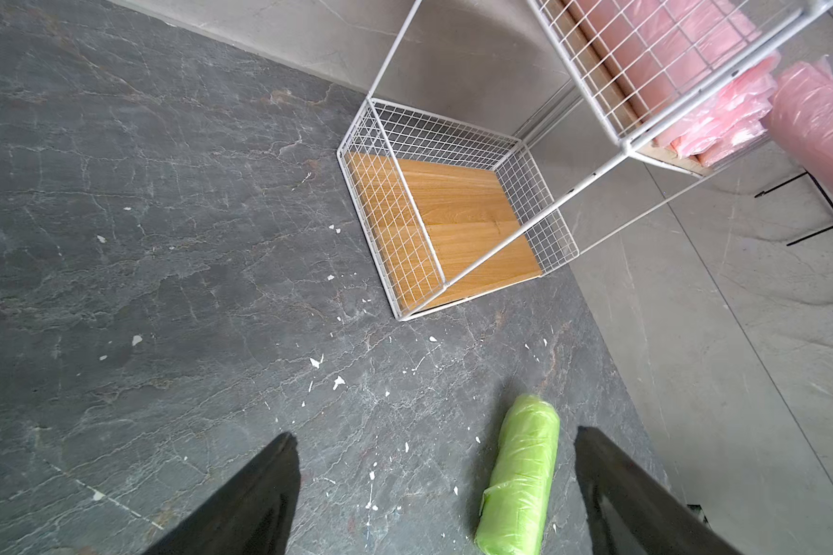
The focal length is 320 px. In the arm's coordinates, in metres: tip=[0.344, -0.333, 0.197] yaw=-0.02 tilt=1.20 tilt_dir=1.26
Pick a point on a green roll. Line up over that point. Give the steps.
Green roll: pixel (514, 500)
Going straight down, the gripper lands at: (277, 490)
Offset right in the image ≈ 0.184 m
Offset up in the image ≈ -0.002 m
Image right, in the arm's axes = (cos(yaw), sin(yaw)) = (cos(-0.02), sin(-0.02)) = (1.000, -0.020)
Image up, in the arm's axes = (-sin(yaw), cos(yaw)) = (0.020, 1.000)
Move = offset right * image right + offset up * image up = 0.184 * (1.000, -0.020) + (-0.002) * (0.020, 1.000) = (0.184, -0.006) m
New position = tip + move = (0.344, -0.333) + (0.184, -0.006) = (0.528, -0.339) m
Length of the move = sqrt(0.184^2 + (-0.006)^2) = 0.184 m
Lined up before moving (within 0.02 m)? 0.184 >= 0.02, so no
